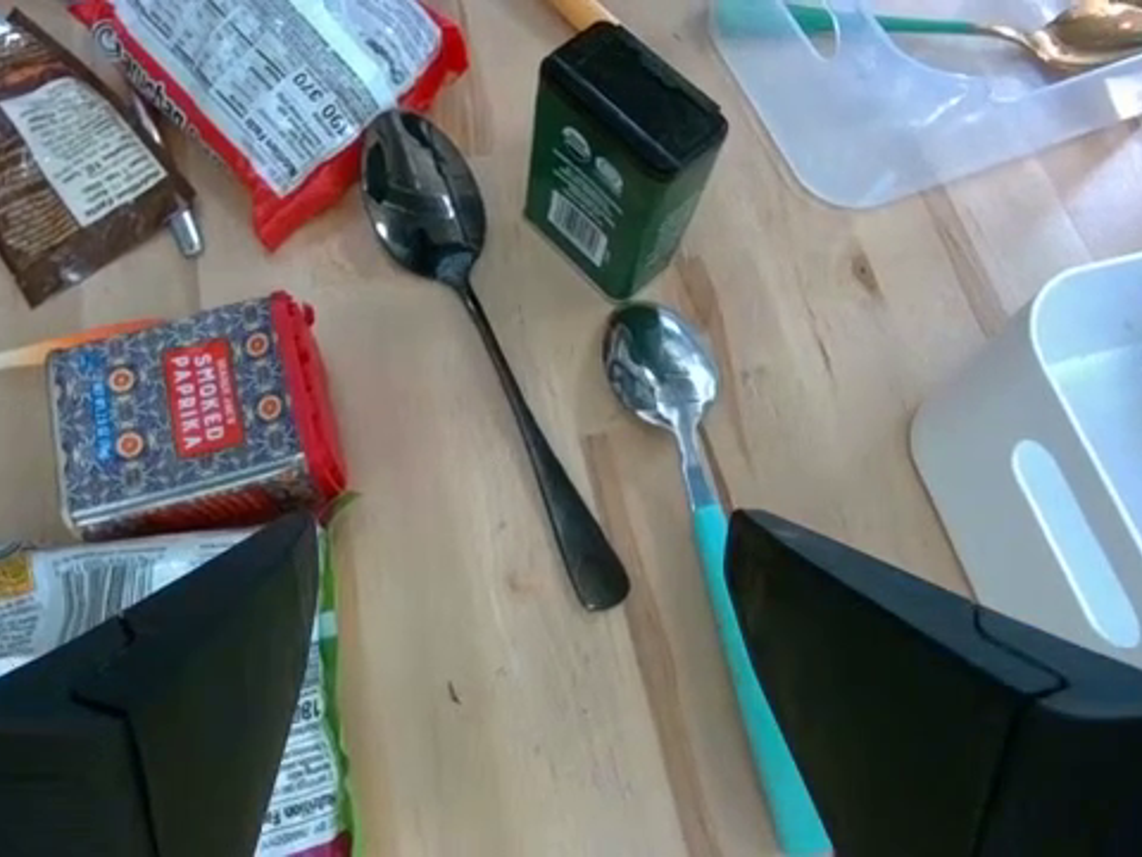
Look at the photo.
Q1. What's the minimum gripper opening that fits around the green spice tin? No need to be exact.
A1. 66 mm

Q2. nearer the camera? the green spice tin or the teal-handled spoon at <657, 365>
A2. the green spice tin

